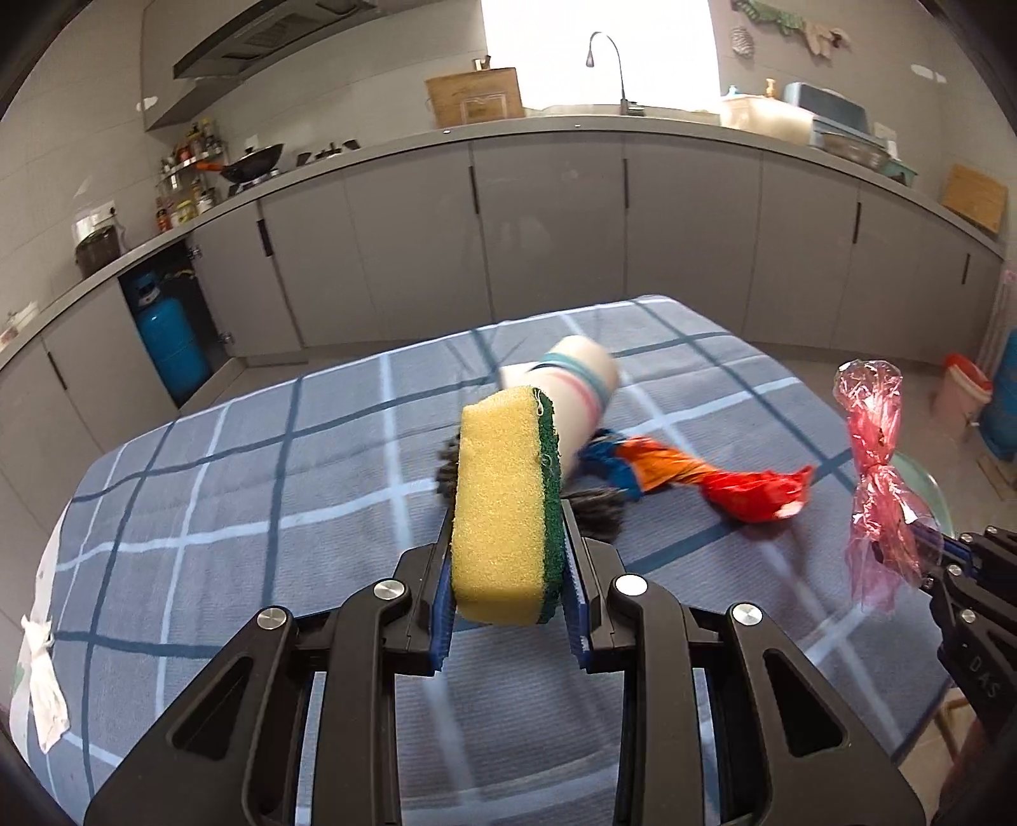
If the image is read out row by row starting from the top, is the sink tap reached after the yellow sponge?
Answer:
no
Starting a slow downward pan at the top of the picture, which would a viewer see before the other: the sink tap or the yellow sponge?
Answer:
the sink tap
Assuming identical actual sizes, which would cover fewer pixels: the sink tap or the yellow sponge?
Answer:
the sink tap
